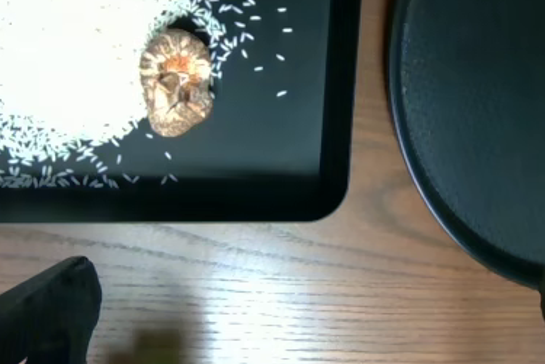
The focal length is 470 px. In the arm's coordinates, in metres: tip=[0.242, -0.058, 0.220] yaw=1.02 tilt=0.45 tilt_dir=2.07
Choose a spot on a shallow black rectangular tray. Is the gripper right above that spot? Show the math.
Shallow black rectangular tray: pixel (262, 162)
Where the gripper would land: (242, 138)
Gap right in the image: about 0.014 m
Gap up in the image: about -0.017 m
Image right, in the arm's axes = (cos(yaw), sin(yaw)) = (cos(1.02), sin(1.02)) = (0.523, 0.852)
Image up, in the arm's axes = (-sin(yaw), cos(yaw)) = (-0.852, 0.523)
Move = gap right * image right + gap up * image up = 0.014 * (0.523, 0.852) + (-0.017) * (-0.852, 0.523) = (0.022, 0.003) m
Goal = tip + move = (0.242, -0.058) + (0.022, 0.003) = (0.264, -0.055) m
Distance to move = sqrt(0.022^2 + 0.003^2) = 0.022 m
Lined up (within 0.02 m)? 0.022 >= 0.02, so no
